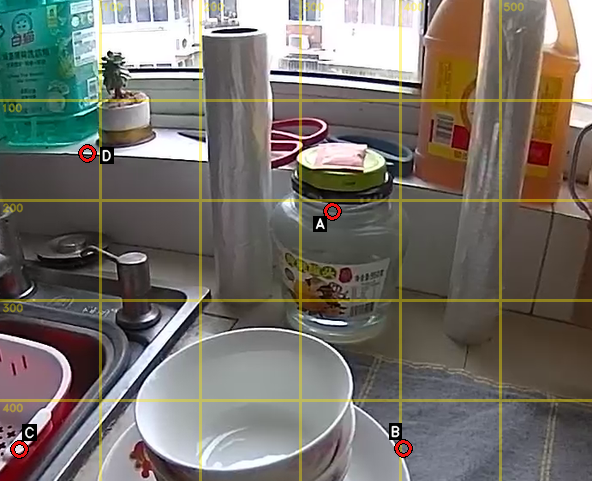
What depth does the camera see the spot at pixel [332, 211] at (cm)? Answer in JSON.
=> {"estimate_cm": 50.6}
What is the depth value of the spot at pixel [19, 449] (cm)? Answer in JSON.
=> {"estimate_cm": 39.8}
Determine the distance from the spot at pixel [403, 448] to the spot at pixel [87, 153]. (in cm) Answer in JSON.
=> {"estimate_cm": 46.9}
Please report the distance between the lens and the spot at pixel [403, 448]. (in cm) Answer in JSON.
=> {"estimate_cm": 43.0}
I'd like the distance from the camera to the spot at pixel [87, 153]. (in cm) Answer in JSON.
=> {"estimate_cm": 68.6}
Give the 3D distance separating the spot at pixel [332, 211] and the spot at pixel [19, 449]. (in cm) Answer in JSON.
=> {"estimate_cm": 29.5}
